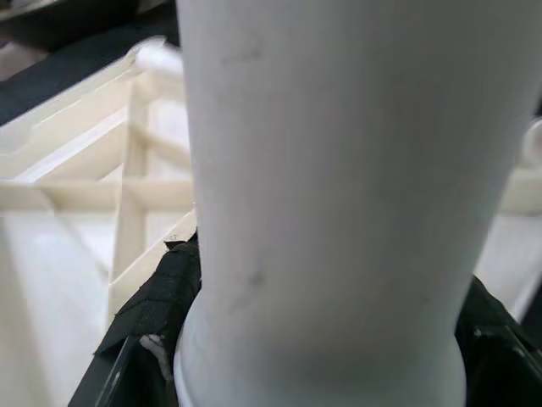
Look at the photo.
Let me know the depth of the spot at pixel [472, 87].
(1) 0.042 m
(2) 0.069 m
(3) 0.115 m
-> (1)
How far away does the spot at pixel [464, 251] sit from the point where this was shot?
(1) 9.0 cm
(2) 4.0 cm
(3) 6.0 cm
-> (3)
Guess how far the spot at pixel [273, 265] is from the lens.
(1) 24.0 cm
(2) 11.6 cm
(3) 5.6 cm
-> (3)
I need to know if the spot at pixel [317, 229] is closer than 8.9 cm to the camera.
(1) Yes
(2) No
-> (1)
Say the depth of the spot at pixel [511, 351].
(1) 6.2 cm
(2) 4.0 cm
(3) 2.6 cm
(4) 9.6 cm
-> (1)
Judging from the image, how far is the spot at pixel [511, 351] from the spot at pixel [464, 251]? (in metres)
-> 0.020 m.
